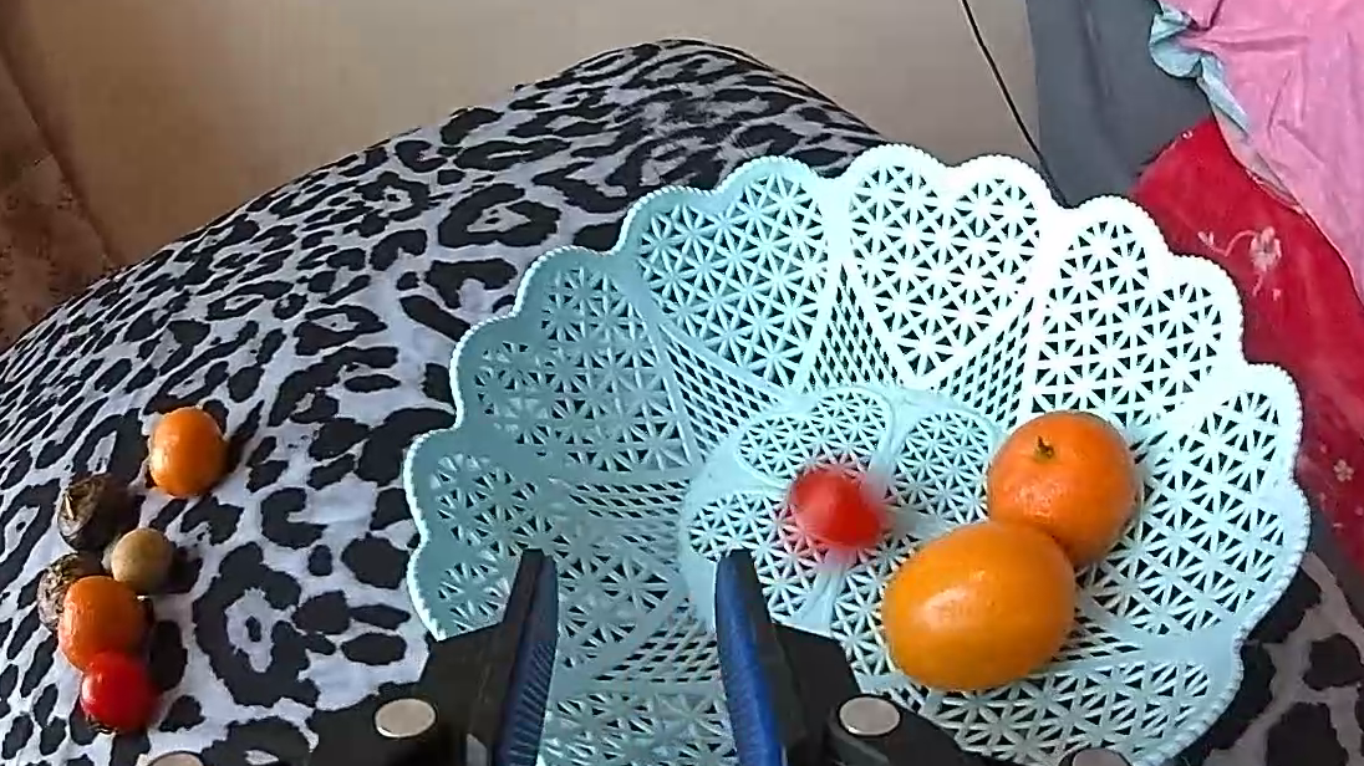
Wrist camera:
What's the actual width across the red tomato at [834, 502] in inches? Leave out the unit.
1.0
When you look at this photo, can you tell me which of the two, the light blue basket or the red tomato at [834, 502], is positioned farther away from the camera that took it?
light blue basket
